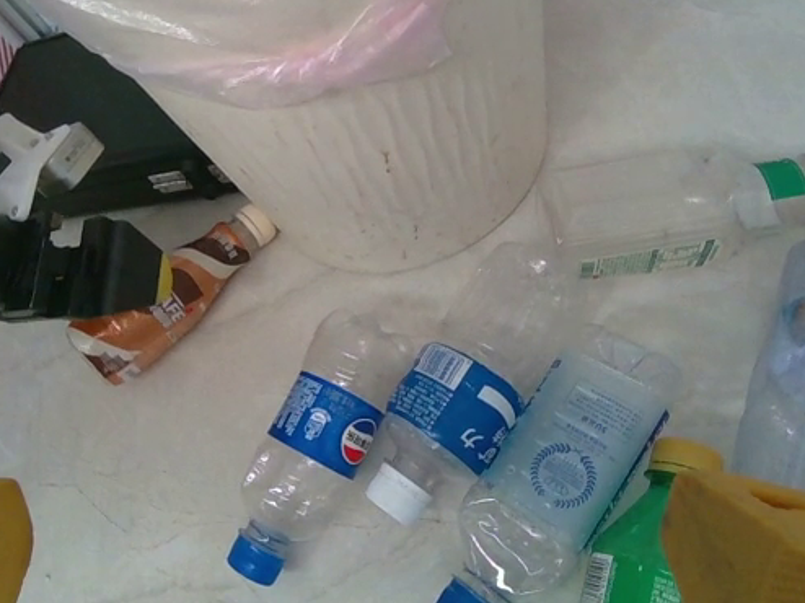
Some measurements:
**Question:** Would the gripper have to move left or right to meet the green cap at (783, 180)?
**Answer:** right

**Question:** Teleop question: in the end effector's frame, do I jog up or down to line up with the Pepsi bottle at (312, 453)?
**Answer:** down

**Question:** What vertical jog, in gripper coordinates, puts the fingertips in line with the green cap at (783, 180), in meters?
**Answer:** 0.034 down

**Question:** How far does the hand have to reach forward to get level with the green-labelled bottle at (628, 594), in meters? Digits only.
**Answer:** 0.107

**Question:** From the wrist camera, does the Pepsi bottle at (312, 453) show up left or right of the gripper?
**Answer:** left

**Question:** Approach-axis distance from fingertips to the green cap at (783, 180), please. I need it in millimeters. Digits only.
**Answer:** 257

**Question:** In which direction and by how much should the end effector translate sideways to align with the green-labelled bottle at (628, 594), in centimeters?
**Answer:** 11.8 right

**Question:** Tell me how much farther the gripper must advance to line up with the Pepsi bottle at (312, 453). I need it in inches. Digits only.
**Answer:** 7.8

